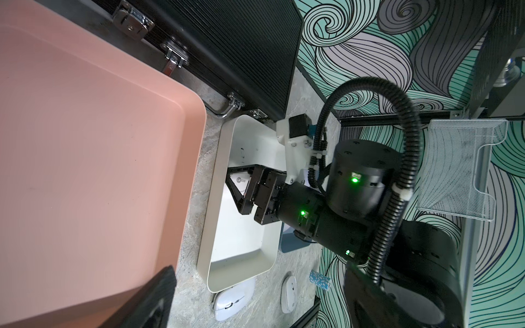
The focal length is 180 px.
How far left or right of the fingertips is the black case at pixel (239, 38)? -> Left 2.6 cm.
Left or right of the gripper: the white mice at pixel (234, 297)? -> Left.
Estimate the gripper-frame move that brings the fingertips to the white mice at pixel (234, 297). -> Left 4.7 cm, then down 27.3 cm, then forward 14.3 cm.
